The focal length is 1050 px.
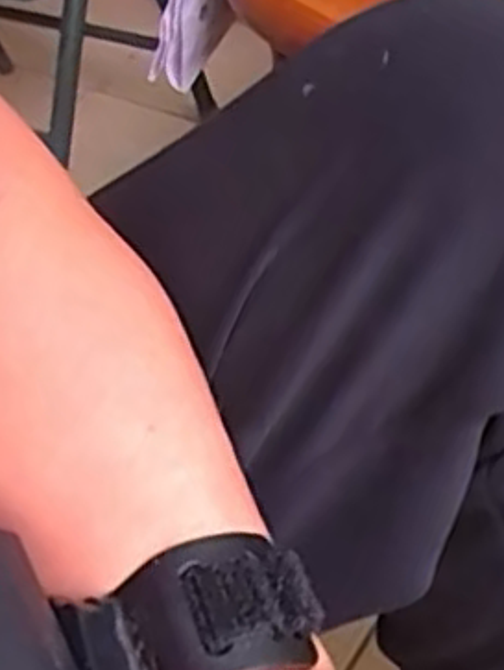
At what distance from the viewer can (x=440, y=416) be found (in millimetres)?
292

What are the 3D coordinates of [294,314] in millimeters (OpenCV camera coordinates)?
(12, -6, 294)

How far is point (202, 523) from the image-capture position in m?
0.264

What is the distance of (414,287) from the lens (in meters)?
0.279

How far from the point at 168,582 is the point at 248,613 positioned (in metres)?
0.021

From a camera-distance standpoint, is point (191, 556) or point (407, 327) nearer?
point (191, 556)

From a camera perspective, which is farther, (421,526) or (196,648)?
(421,526)

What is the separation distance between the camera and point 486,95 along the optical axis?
0.274 metres

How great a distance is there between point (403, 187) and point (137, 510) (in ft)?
0.351

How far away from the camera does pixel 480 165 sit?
0.270 meters

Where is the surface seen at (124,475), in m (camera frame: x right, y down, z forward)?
(-0.031, 0.034, 0.269)

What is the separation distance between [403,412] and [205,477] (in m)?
0.060

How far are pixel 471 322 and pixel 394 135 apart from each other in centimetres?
5.4

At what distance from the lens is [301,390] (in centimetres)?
29.6

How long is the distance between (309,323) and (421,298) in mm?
33

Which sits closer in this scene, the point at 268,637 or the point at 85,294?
the point at 268,637

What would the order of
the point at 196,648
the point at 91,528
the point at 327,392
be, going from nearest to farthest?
the point at 196,648, the point at 91,528, the point at 327,392

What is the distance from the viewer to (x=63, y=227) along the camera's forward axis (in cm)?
29.6

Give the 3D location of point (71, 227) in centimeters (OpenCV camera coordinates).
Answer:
(-5.0, -3.0, 29.8)

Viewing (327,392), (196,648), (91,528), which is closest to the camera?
(196,648)

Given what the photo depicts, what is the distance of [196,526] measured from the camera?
0.866 ft

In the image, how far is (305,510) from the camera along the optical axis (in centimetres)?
31.5

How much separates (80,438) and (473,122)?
130mm
